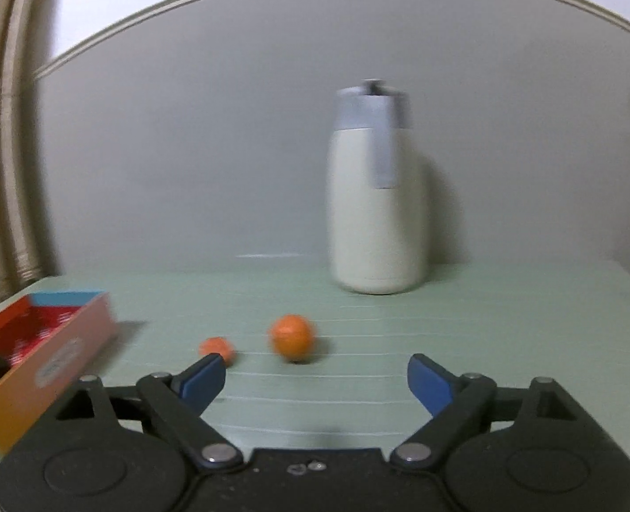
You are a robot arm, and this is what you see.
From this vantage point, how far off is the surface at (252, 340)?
Looks like 34 cm.

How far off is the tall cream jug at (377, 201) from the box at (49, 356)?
39 cm

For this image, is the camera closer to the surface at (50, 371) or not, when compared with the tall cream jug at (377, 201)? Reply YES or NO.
YES

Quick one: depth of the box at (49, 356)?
About 22 cm.

